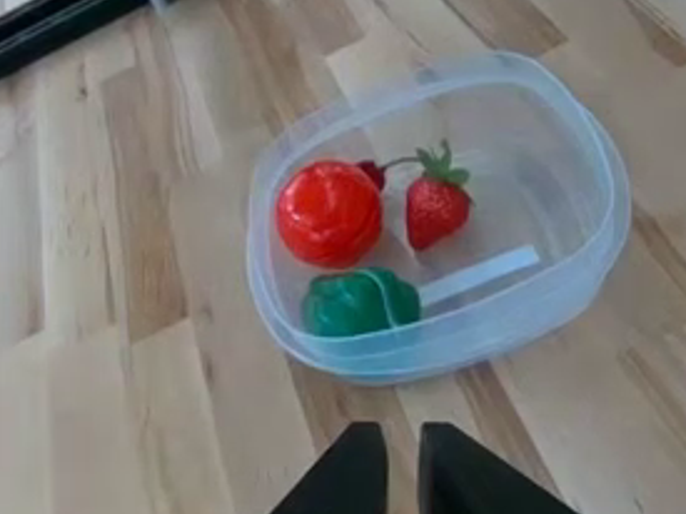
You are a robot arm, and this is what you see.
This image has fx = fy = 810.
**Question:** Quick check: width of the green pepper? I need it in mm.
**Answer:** 30mm

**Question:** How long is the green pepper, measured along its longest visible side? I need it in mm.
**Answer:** 52mm

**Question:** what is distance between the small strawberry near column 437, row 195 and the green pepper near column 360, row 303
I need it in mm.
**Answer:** 76mm

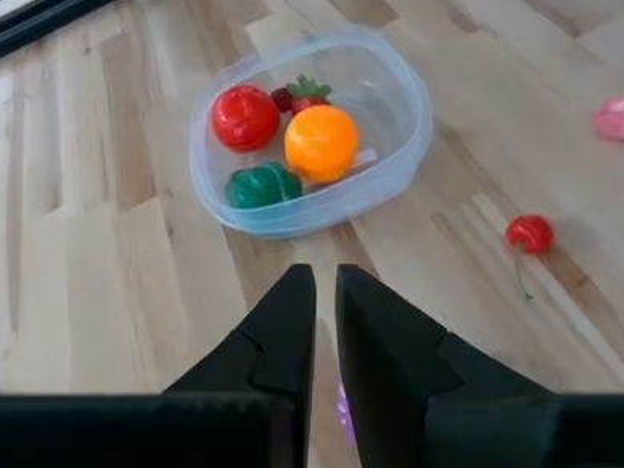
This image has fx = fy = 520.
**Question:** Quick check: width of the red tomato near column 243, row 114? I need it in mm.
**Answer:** 50mm

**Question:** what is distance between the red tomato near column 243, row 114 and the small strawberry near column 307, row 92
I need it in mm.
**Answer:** 58mm

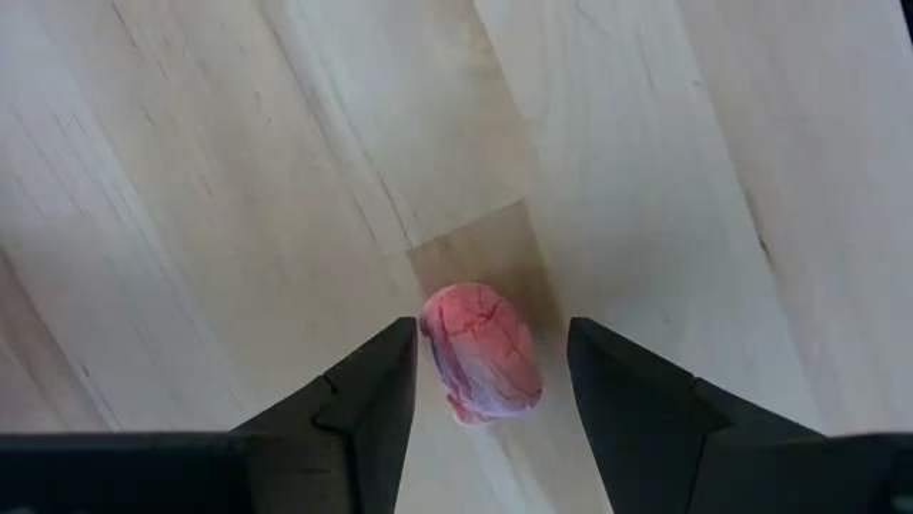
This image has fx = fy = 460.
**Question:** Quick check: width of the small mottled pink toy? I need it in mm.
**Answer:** 21mm

